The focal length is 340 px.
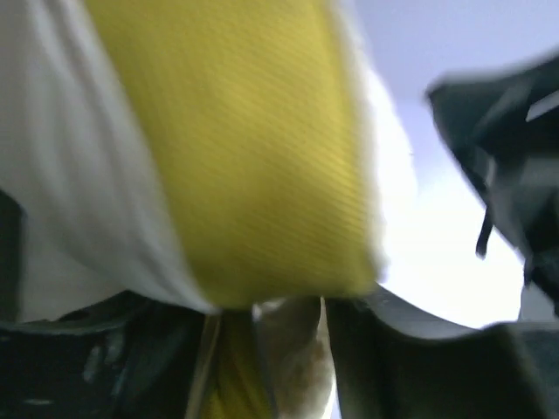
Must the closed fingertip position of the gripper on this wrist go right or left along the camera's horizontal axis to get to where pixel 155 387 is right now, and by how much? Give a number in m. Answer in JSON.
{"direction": "left", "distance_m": 0.022}

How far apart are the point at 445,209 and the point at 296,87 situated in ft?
2.878

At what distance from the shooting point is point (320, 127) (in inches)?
2.57

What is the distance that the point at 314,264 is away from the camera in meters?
0.069

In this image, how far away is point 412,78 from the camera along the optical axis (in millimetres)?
783

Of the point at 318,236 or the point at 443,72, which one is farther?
the point at 443,72

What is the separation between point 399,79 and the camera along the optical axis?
790 millimetres

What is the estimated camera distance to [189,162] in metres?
0.063

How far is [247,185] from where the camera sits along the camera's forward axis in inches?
2.56

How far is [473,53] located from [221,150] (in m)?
0.803

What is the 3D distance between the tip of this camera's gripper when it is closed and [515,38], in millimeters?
749

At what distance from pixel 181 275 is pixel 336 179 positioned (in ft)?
0.118

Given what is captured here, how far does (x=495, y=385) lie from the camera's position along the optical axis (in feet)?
0.098

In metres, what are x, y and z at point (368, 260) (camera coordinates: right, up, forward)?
(0.018, -0.010, 0.069)

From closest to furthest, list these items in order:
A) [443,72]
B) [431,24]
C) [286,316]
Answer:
[286,316] → [431,24] → [443,72]

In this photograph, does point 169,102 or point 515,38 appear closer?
point 169,102

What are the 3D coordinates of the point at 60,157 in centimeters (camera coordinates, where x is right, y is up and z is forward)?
(-4.1, 1.0, 6.4)

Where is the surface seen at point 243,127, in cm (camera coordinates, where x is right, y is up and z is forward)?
(-0.7, 1.6, 6.4)

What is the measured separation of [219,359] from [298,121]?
6.0 cm

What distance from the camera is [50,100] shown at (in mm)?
62

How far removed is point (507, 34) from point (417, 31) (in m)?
0.165

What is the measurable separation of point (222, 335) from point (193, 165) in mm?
43

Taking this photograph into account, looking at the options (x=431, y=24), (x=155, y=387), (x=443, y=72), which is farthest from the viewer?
(x=443, y=72)

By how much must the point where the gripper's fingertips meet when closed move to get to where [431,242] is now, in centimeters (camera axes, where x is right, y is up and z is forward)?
(37.4, -5.6, 68.9)

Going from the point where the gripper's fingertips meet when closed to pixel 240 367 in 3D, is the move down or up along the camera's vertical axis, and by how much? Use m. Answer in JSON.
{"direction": "down", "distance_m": 0.019}

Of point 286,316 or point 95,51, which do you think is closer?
point 95,51

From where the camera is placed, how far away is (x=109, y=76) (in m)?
0.061
